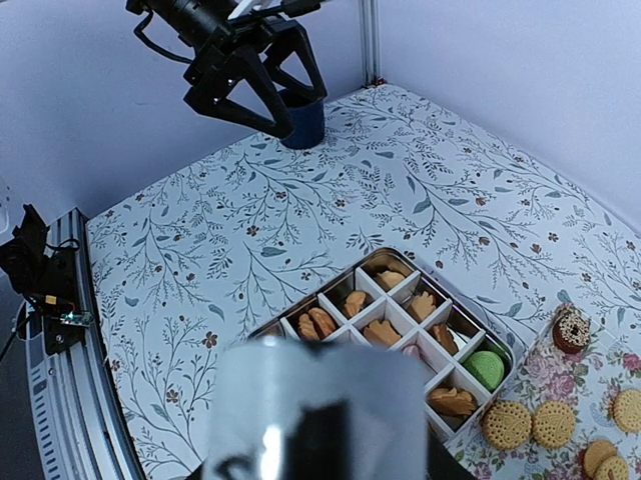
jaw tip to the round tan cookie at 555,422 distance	28 cm
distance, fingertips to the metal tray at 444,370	20 cm
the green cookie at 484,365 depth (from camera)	27 cm
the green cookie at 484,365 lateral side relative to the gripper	right
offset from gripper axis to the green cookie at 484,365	right 15 cm, down 13 cm
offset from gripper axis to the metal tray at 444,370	right 10 cm, down 12 cm
